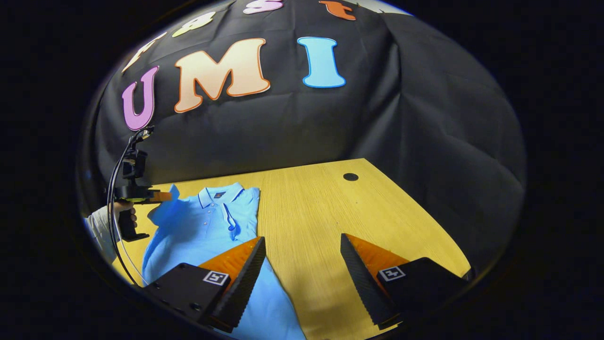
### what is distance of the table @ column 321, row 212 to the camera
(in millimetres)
Roughly 374mm from the viewpoint.

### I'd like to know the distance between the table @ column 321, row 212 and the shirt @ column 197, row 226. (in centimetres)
It's about 34.2cm.

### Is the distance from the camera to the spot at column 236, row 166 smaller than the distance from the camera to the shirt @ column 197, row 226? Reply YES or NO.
NO.

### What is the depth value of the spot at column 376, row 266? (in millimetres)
I'd say 76mm.

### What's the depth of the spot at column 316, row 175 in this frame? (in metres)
I'd estimate 0.545m.

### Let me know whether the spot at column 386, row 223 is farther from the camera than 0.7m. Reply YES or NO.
NO.

